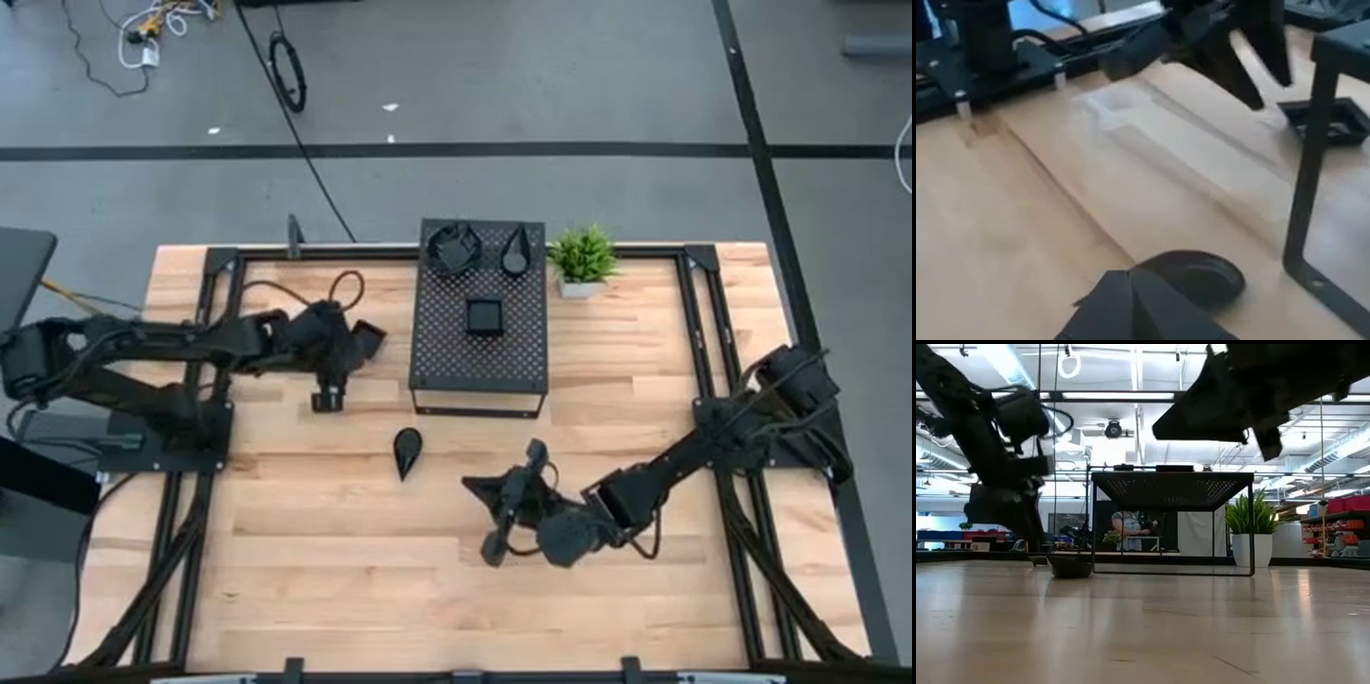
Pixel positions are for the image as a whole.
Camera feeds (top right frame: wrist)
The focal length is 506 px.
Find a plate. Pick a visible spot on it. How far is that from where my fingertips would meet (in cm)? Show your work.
Where the fingertips would meet: pixel (1130, 289), depth ≈ 10.9 cm
Plate: pixel (1194, 278), depth ≈ 28.2 cm
Ahead = object depth - fingertip depth = 28.2 - 10.9 = 17.3 cm
Right of the fingertips ≈ 5.3 cm
Down from the fingertips ≈ 2.3 cm
Distance = sqrt(ahead^2 + right^2 + down^2) = sqrt(17.3^2 + 5.3^2 + 2.3^2) = 18.2 cm
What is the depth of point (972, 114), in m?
0.51
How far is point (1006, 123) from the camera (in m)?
0.48
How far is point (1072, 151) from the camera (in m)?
0.43
